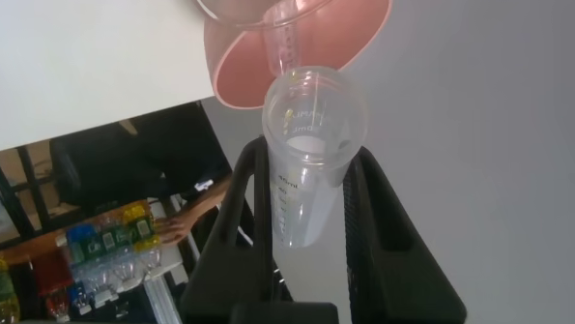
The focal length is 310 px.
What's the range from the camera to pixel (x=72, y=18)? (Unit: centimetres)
20.3cm.
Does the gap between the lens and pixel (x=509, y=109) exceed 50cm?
No.
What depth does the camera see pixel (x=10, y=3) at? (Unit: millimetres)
176mm.
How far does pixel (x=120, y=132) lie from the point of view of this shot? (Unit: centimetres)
86.4cm.
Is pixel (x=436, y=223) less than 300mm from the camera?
No.
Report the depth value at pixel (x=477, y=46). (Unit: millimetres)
265mm.
